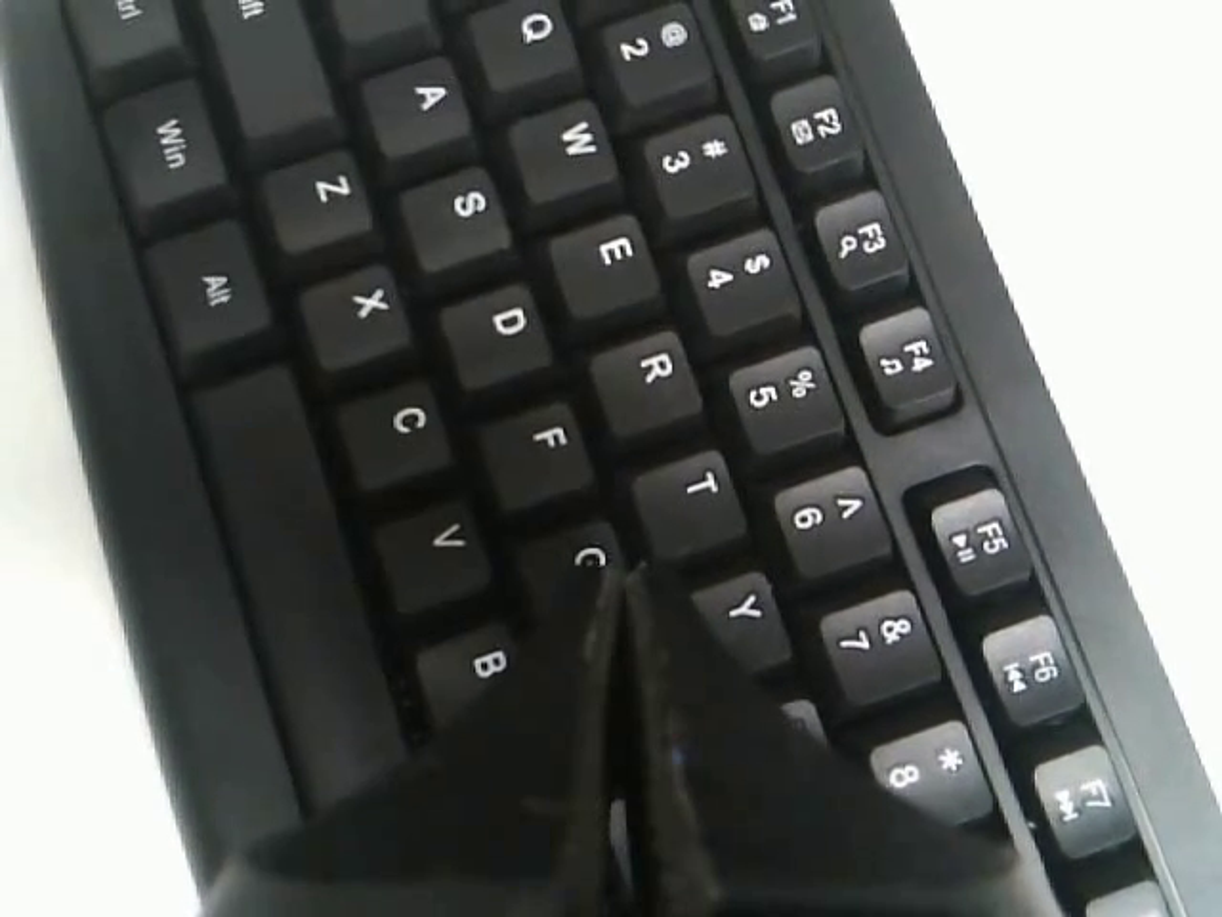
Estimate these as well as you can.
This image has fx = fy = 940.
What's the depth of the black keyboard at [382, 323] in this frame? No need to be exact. The black keyboard at [382, 323] has a depth from the camera of 14 centimeters.
